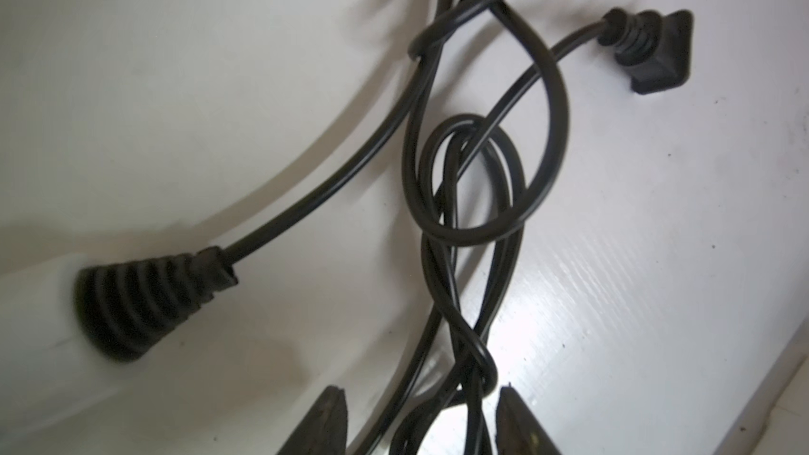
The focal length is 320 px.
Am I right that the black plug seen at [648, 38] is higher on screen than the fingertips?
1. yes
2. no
1.
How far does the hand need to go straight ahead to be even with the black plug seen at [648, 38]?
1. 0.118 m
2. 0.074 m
2.
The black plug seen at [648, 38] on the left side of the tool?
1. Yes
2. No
2.
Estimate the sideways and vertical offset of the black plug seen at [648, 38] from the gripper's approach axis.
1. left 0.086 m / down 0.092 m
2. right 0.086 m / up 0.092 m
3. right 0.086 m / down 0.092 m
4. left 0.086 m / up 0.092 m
2.
